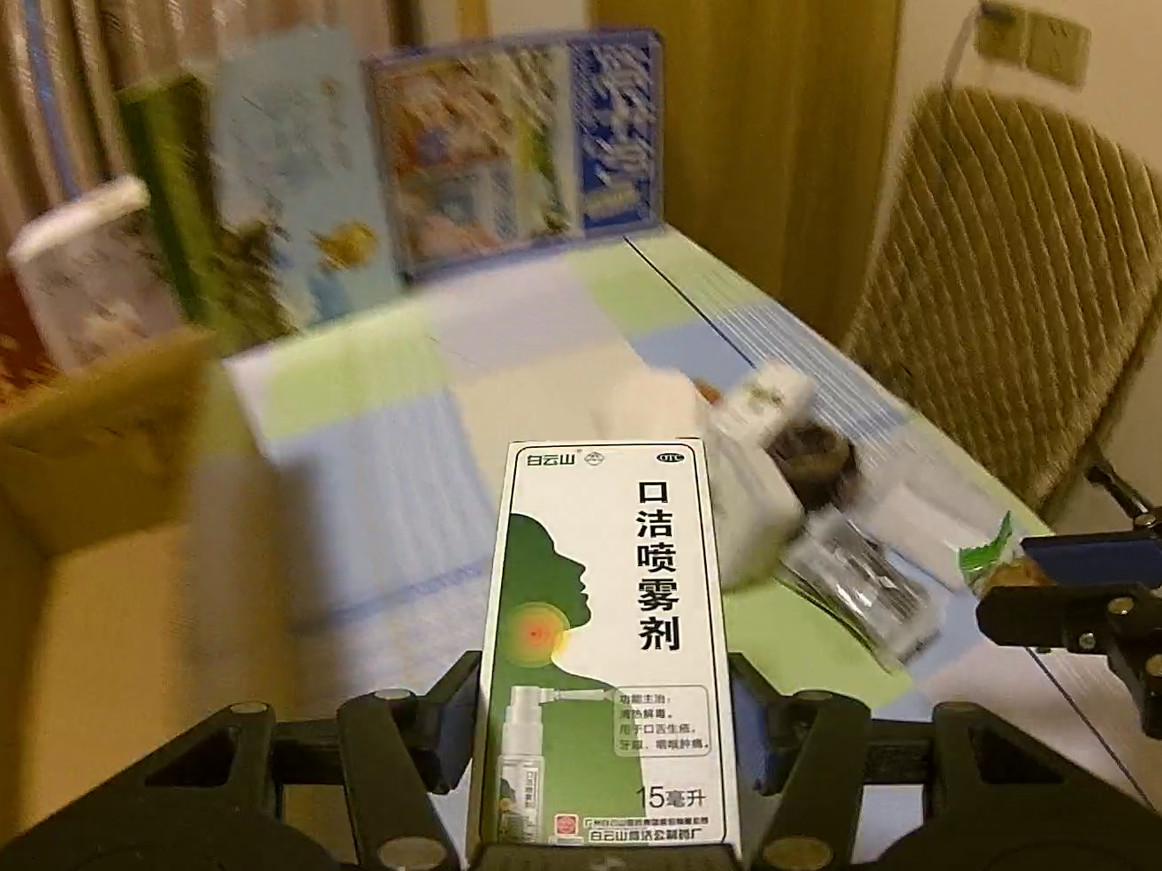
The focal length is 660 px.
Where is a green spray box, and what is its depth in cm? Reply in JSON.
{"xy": [605, 740], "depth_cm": 12.7}
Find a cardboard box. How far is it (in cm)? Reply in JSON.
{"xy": [100, 597], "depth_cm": 34.2}
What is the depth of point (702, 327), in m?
0.537
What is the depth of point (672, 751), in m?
0.125
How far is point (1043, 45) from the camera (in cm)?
53.6
